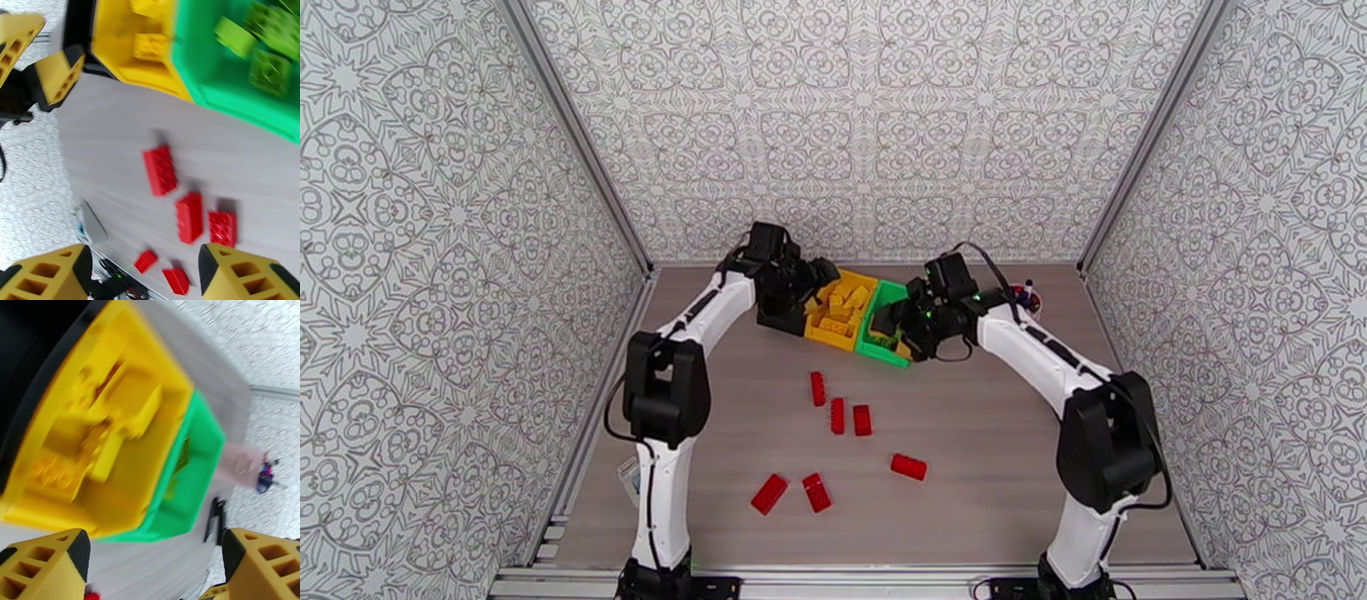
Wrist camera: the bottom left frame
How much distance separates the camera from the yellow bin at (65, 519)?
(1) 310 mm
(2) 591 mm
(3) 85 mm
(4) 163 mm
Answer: 4
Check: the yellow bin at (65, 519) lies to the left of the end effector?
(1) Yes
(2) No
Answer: 1
